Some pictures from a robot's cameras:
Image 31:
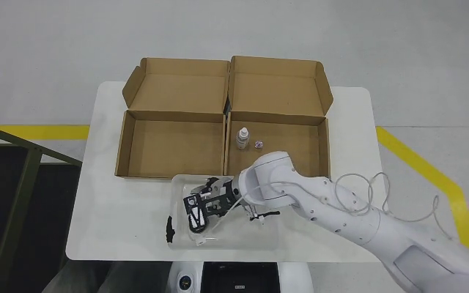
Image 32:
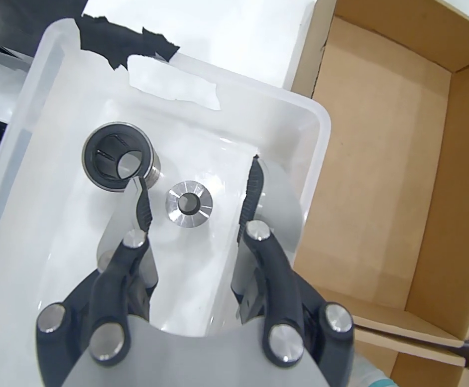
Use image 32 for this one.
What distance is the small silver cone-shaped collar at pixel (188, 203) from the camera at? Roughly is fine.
About 191mm.
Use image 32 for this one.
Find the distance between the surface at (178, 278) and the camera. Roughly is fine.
About 236mm.
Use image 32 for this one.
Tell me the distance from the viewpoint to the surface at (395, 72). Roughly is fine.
About 288mm.
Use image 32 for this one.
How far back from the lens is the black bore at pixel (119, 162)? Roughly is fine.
About 223mm.
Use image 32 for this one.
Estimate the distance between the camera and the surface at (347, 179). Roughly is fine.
About 273mm.
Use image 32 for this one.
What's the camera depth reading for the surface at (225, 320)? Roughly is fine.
About 225mm.
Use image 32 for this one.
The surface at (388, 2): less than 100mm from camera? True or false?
False.
